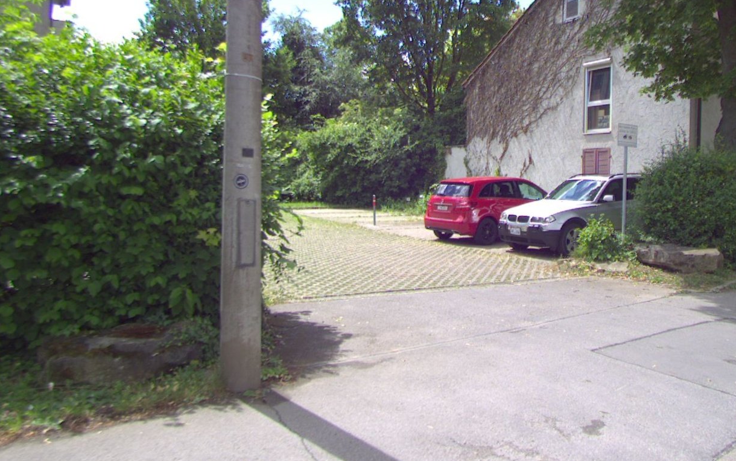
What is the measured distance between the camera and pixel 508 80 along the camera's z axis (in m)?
22.2

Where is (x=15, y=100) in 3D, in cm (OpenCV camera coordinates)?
(-247, -89, 439)

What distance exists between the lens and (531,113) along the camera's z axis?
21.2 meters

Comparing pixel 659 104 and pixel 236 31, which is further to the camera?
pixel 659 104

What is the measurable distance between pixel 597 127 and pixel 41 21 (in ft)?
54.5

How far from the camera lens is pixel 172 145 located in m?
4.80

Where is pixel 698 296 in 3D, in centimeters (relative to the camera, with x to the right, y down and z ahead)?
(441, 86, 770)

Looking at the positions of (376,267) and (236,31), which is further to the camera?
(376,267)

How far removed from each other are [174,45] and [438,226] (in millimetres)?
9662

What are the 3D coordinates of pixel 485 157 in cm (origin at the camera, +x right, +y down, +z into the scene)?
(475, -283, 2367)

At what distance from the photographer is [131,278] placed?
478 cm

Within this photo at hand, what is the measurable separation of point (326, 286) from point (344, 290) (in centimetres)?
34

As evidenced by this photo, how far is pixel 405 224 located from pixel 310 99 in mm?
20925

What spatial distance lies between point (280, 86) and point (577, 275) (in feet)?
97.8

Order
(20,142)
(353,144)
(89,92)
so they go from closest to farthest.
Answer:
1. (20,142)
2. (89,92)
3. (353,144)

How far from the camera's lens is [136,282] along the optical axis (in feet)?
15.7

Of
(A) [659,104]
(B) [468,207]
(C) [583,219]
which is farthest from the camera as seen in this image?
(A) [659,104]

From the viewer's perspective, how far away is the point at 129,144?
4569mm

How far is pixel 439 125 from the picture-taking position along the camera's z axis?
27.6 metres

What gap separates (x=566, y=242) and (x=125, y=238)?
8931 millimetres

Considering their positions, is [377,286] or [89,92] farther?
[377,286]

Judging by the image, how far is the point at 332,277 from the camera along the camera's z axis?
344 inches

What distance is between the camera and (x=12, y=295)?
15.2 ft
